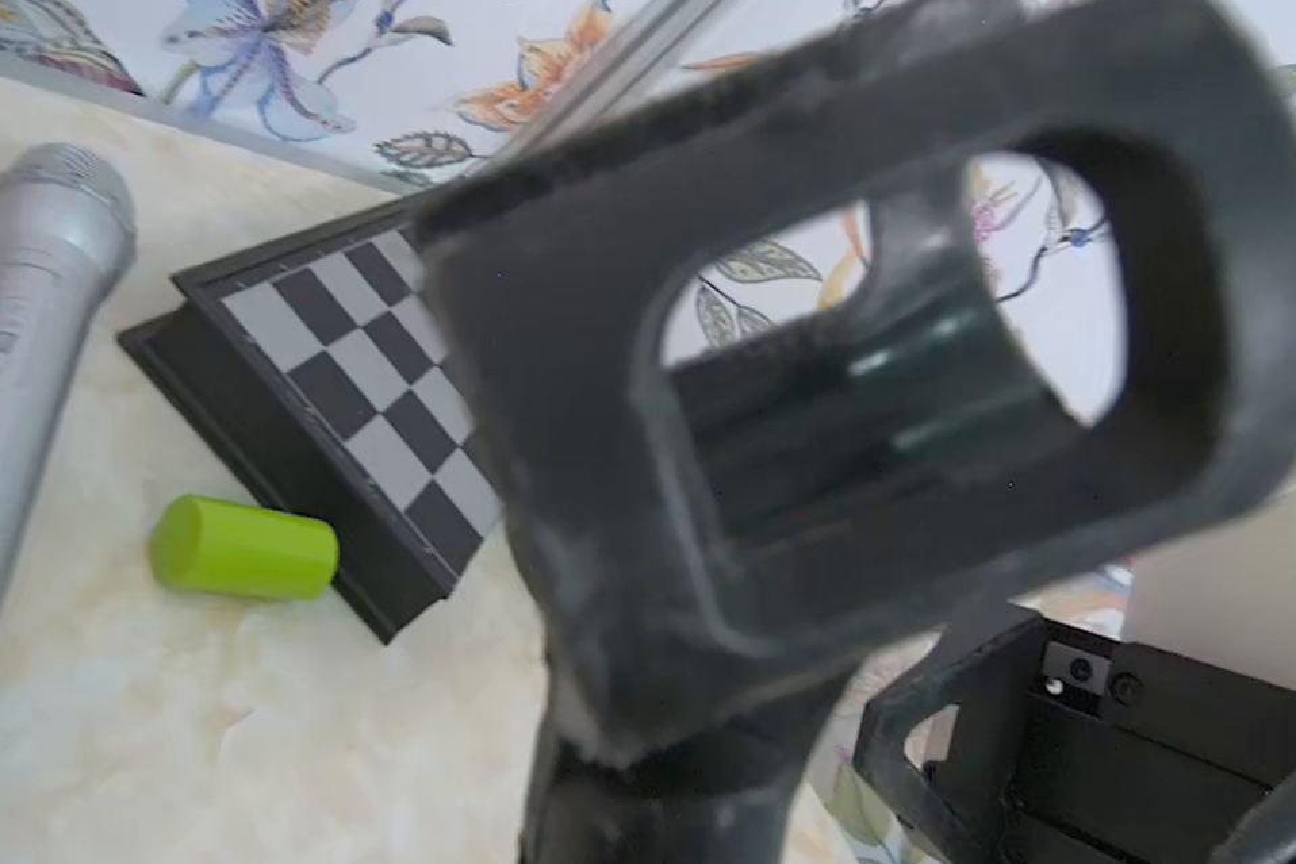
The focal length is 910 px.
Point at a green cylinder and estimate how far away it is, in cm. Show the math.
Position in the image: (227, 548)
Endpoints: (152, 536), (335, 571)
Size in pixels = sqrt((335 - 152)**2 + (571 - 536)**2) = 186 px
Physical size ~ 6.3 cm
Distance = focal length * physical size / size in pixels = 910 * 6.3 / 186 = 30.8 cm
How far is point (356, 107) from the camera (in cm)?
62.5
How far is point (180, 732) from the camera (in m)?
0.288
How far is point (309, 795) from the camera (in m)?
0.314
